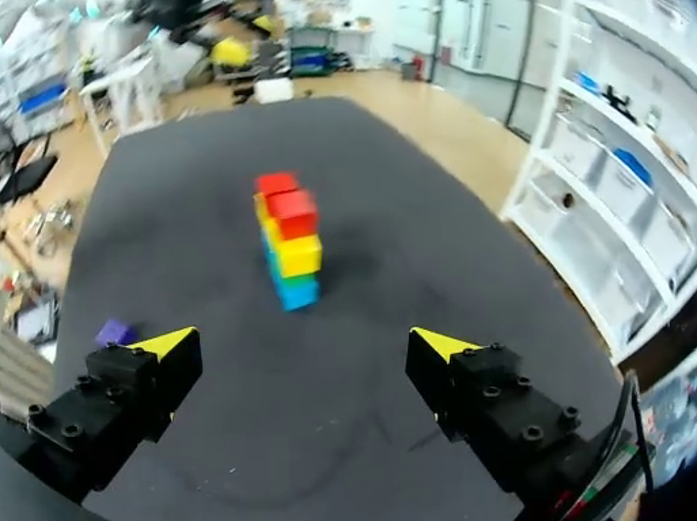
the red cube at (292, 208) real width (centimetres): 3.3
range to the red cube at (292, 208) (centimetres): 23.3
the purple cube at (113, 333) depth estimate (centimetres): 22.5
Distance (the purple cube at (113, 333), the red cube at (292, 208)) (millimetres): 222
